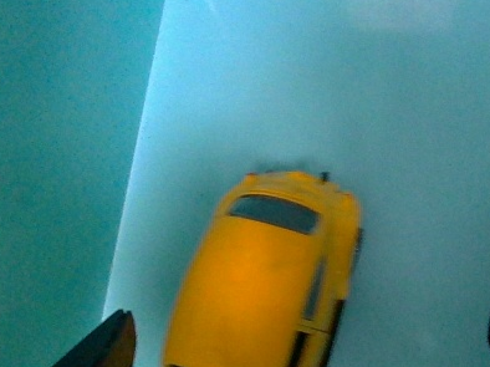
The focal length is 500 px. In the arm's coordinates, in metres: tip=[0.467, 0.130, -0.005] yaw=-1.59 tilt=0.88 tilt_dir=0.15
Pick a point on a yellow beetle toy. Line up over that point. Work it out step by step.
Yellow beetle toy: at (254, 345)
Where the gripper would land: (313, 327)
Gap right in the picture ≈ -0.014 m
Gap up in the picture ≈ -0.005 m
Picture right, in the arm's axes = (cos(yaw), sin(yaw)) = (cos(-1.59), sin(-1.59)) = (-0.019, -1.000)
Picture up, in the arm's axes = (-sin(yaw), cos(yaw)) = (1.000, -0.019)
Move = gap right · picture right + gap up · picture up = -0.014 · (-0.019, -1.000) + (-0.005) · (1.000, -0.019) = (-0.005, 0.014) m
Target = tip + move = (0.467, 0.130) + (-0.005, 0.014) = (0.462, 0.144) m
Length of the move = √((-0.005)² + 0.014²) = 0.015 m
Lined up already (within 0.02 m)? 0.015 < 0.02, so yes
